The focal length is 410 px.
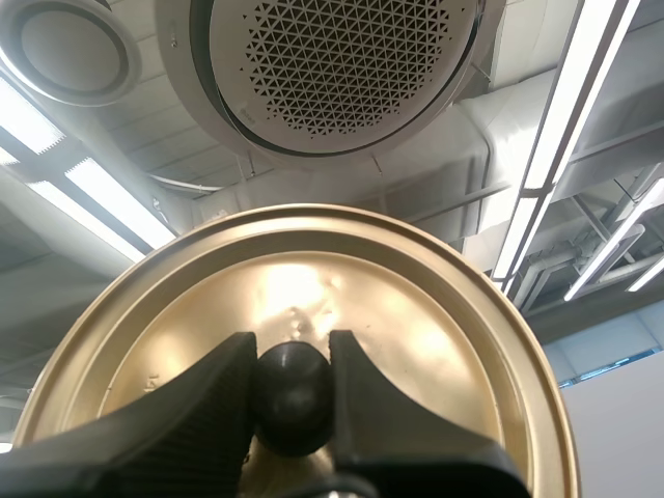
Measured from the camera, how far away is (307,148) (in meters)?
1.495

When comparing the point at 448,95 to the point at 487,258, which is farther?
the point at 487,258

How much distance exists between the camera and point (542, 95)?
2.187m

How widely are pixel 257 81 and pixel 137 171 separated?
3.007ft

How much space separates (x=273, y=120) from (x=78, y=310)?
1.715 metres

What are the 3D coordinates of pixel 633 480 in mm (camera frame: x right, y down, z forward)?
(360, 286, 491)

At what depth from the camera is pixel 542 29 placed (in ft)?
6.509

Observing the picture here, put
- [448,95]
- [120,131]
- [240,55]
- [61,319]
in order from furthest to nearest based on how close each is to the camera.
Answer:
[120,131] → [61,319] → [448,95] → [240,55]

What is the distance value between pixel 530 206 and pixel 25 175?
239.1cm

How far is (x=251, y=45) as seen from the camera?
42.91 inches

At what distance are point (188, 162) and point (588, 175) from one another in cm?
265.7

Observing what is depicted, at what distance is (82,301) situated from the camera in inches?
86.98

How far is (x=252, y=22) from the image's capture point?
1.039 meters

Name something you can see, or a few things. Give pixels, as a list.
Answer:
- lid (414, 342)

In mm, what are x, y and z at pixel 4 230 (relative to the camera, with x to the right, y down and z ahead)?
(-2330, -119, 2778)

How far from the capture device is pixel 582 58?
4.924 feet

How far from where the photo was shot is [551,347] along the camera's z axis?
18.240 ft

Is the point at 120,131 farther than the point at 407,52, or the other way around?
the point at 120,131
